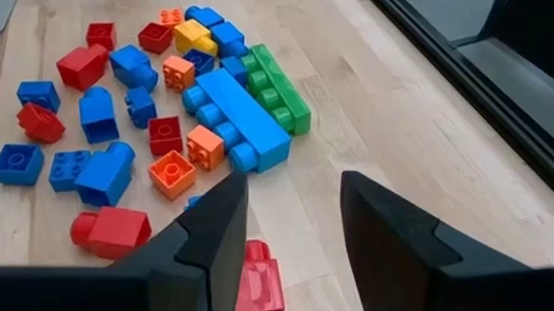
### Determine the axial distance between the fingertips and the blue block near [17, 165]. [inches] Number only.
8.7

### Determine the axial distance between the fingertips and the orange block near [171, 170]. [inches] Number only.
9.2

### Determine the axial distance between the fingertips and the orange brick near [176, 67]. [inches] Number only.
13.5

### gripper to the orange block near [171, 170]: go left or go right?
left

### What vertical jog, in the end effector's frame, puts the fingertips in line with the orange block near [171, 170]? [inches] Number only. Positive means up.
-4.8

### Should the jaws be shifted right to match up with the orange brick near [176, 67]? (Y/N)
N

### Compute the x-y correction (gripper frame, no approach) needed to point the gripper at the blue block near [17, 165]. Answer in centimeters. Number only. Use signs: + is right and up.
-22.7, -11.0

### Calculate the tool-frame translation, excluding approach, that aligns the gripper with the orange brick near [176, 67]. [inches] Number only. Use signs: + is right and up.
-4.0, -1.9

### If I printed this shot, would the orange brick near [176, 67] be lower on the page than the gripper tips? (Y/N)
N

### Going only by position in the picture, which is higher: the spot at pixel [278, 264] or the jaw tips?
the jaw tips

